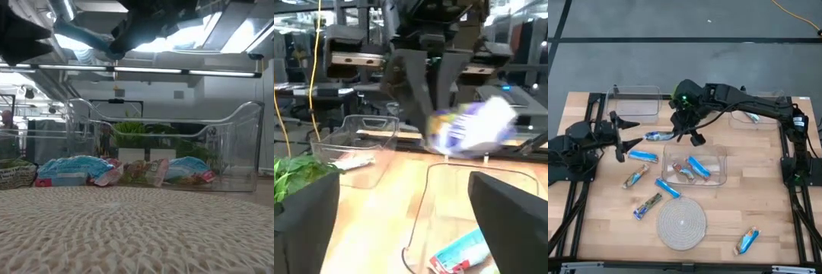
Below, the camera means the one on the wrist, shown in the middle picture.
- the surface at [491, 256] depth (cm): 38.9
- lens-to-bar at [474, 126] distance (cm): 12.7
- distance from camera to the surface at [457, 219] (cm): 48.1
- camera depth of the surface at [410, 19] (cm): 22.7
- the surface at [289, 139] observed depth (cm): 339.9
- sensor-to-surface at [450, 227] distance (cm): 45.6
